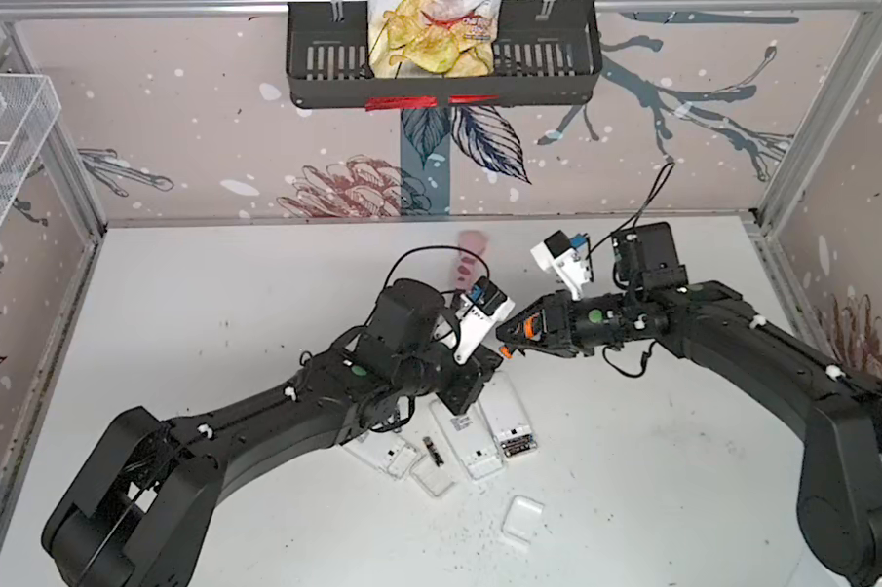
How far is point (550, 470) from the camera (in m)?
0.935
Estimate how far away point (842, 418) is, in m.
0.493
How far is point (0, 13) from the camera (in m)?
0.947
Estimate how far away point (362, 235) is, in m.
1.265
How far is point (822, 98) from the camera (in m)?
1.082
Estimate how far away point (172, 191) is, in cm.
123.6
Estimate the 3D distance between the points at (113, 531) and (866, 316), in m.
1.037
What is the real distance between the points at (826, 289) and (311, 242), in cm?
84.8
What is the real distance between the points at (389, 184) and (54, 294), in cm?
59.5
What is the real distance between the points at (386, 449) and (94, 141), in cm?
68.4
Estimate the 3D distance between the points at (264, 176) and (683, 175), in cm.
72.1
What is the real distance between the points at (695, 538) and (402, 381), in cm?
45.3
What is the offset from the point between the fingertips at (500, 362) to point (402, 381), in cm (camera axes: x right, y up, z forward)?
-12.1, -0.3, -13.9
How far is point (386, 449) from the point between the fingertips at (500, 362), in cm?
20.5
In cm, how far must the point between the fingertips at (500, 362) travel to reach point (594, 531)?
25.2
